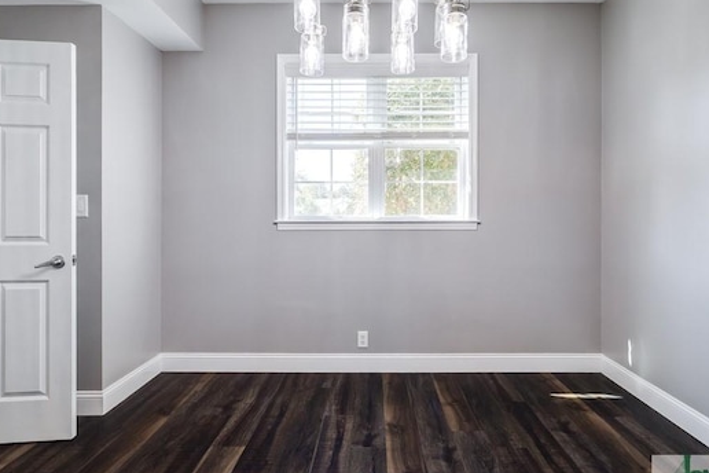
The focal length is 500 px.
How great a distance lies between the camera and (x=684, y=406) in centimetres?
278

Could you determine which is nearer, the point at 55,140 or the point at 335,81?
the point at 55,140

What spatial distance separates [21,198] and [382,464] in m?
2.23

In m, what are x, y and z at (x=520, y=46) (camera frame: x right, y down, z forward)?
(1.22, -1.41, 3.68)

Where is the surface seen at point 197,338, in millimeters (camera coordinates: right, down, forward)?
(-1175, 762, 3788)

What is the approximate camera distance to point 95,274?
9.79 ft

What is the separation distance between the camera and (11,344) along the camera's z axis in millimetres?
2596

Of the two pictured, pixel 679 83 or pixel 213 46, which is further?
pixel 213 46

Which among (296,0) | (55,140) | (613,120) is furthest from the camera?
(613,120)

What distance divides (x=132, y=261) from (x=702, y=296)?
3362 mm

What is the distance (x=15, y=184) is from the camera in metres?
2.56

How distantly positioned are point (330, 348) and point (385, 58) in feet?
7.19

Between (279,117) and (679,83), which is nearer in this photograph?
(679,83)

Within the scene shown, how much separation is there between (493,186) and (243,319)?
6.90 feet

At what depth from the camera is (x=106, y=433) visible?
2.75 metres

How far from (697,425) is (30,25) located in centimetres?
429

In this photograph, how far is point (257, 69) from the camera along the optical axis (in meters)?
3.70

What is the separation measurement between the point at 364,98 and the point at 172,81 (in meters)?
1.44

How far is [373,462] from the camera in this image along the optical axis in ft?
7.86

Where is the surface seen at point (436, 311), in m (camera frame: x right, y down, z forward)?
(0.61, 0.55, 3.77)

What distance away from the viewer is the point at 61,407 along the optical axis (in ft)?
8.67

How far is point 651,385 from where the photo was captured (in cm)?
311

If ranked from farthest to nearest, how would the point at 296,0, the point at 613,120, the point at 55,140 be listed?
the point at 613,120, the point at 55,140, the point at 296,0
